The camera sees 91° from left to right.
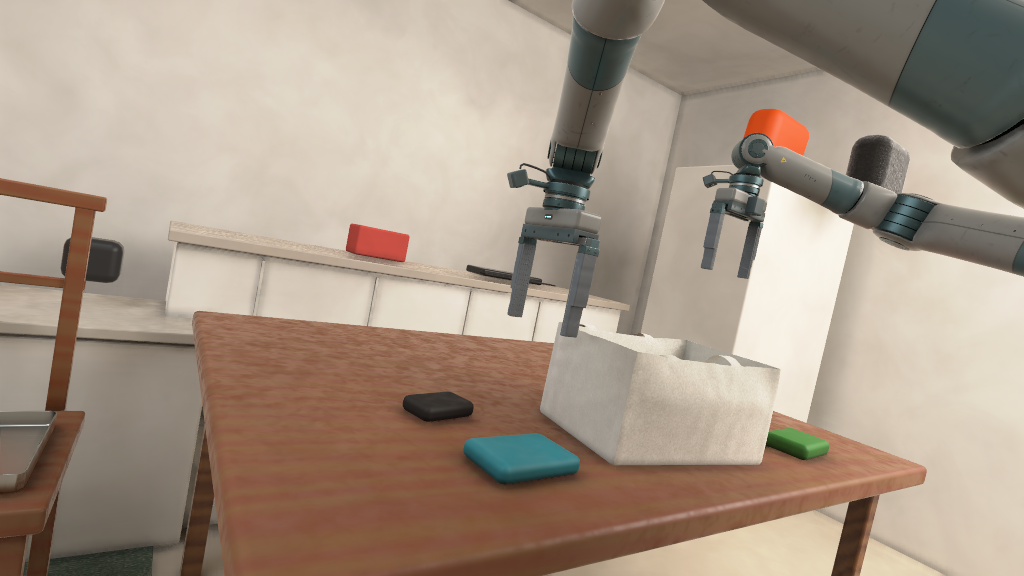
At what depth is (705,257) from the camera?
3.561ft

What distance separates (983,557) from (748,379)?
2.338 metres

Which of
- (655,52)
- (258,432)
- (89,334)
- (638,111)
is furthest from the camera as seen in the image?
(638,111)

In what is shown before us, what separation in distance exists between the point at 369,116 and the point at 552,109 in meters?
1.247

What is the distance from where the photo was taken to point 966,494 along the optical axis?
7.746 ft

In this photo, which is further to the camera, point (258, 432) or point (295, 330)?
point (295, 330)

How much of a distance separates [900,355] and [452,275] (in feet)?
7.729

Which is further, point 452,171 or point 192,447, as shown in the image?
point 452,171

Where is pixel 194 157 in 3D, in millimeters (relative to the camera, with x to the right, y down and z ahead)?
(-1465, -602, 2348)

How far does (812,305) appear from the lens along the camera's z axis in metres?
2.627

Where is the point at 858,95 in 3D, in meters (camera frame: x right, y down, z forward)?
(2.021, -1.123, 2.969)

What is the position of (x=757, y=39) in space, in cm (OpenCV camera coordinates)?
(142.7, -144.5, 295.9)

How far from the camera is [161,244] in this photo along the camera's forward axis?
2332 millimetres

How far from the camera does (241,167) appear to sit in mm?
2457

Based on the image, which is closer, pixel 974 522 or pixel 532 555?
pixel 532 555

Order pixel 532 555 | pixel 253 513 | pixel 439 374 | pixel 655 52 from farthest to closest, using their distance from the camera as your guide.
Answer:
pixel 655 52, pixel 439 374, pixel 532 555, pixel 253 513

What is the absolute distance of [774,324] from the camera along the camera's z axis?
2.454 m

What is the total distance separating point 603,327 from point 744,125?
1.972m

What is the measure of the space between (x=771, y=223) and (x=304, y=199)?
2.279 meters

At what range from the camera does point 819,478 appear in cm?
102.8

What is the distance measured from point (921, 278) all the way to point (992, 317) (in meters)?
0.333

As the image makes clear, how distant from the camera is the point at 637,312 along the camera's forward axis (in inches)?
161.97

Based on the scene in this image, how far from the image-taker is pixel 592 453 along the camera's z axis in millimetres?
909
